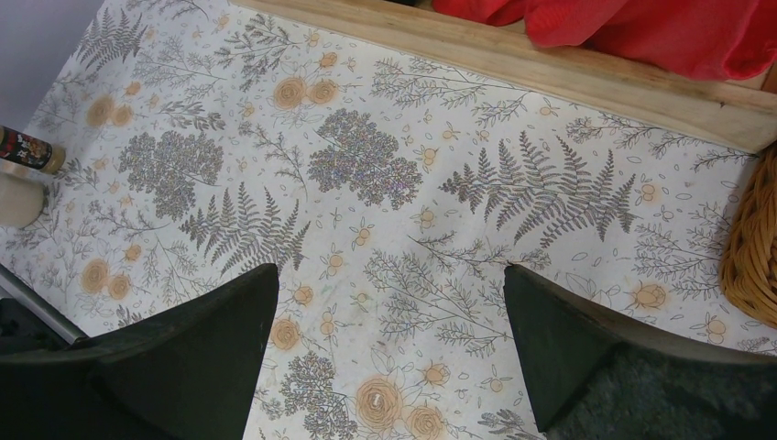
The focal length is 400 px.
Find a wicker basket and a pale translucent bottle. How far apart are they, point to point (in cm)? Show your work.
Wicker basket: pixel (749, 263), depth ≈ 23.3 cm
Pale translucent bottle: pixel (20, 190), depth ≈ 47.3 cm
Offset across the image ≈ 66.1 cm
Depth offset = 47.3 − 23.3 = 24.0 cm
Distance = √(offset across the image² + depth offset²) = √(66.1² + 24.0²) = 70.3 cm
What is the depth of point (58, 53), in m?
0.573
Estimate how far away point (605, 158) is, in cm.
32.6
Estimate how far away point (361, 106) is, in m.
0.402
